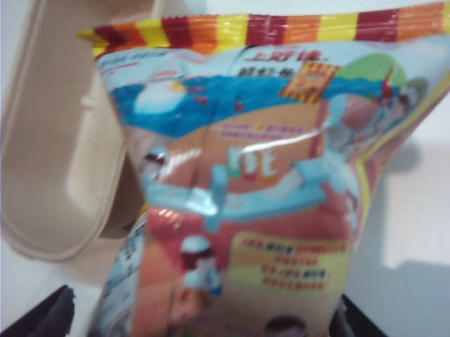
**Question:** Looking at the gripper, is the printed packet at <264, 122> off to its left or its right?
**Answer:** right

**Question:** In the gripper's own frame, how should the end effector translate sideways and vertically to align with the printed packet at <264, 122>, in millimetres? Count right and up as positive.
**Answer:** (17, 51)

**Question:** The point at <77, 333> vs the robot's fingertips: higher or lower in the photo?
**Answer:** lower

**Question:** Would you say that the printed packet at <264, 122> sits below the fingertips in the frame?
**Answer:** no

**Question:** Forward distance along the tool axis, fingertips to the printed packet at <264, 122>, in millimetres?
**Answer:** 8

